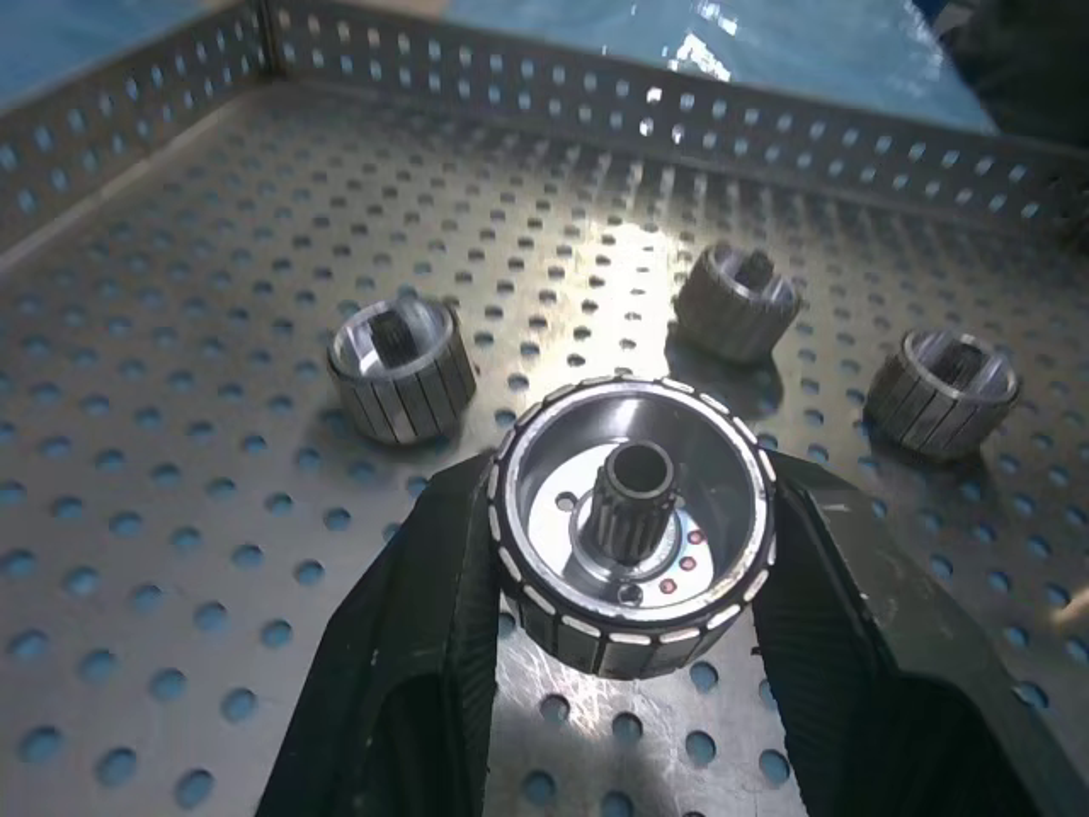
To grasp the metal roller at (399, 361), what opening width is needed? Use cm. 3.5 centimeters.
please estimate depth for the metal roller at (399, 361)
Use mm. 188 millimeters.
